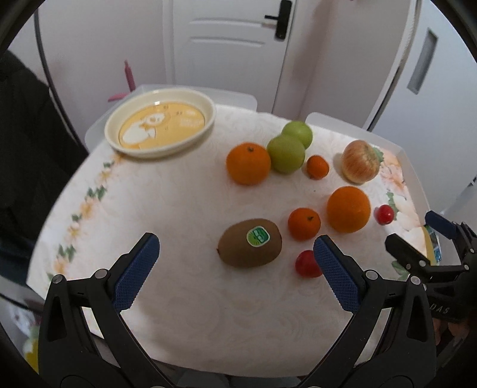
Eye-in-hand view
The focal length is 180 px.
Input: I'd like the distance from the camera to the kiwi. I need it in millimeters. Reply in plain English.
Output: Depth: 156 millimetres.
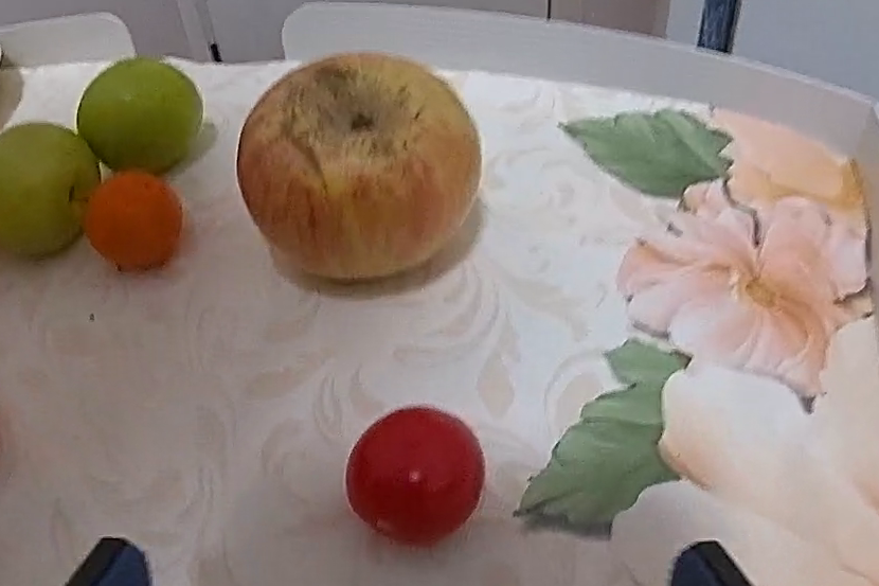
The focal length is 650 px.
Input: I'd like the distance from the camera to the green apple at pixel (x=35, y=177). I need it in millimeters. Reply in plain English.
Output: Depth: 200 millimetres.
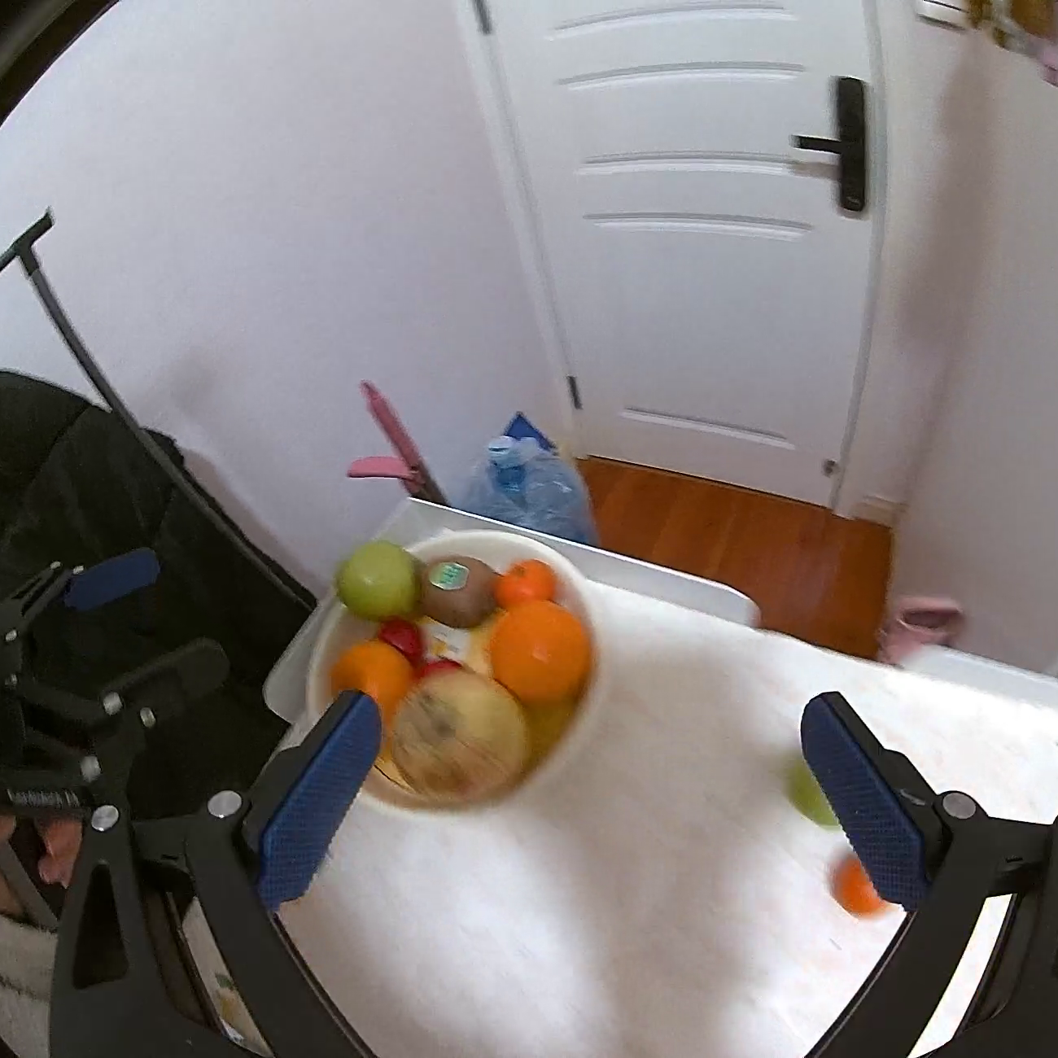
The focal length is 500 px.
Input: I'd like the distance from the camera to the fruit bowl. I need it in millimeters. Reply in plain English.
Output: Depth: 316 millimetres.
